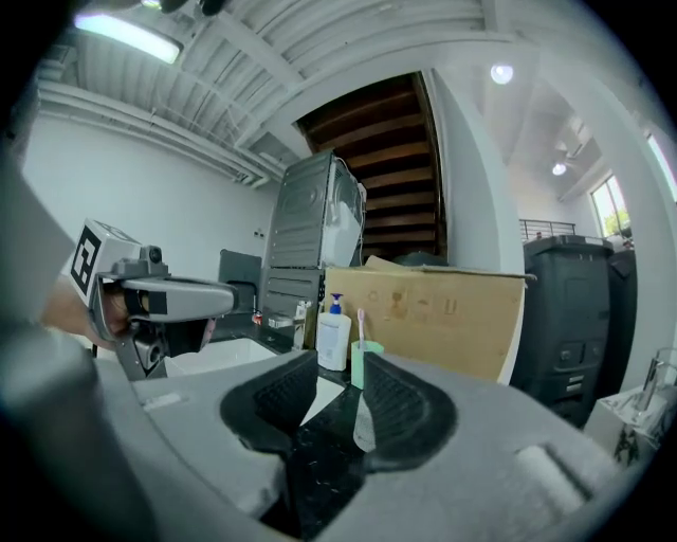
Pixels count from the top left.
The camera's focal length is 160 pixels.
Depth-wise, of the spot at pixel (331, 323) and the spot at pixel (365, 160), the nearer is the spot at pixel (331, 323).
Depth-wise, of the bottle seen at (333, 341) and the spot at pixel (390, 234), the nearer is the bottle seen at (333, 341).
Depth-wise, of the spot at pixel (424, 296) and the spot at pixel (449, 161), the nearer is the spot at pixel (424, 296).
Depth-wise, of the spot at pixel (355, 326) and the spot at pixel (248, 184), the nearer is the spot at pixel (355, 326).
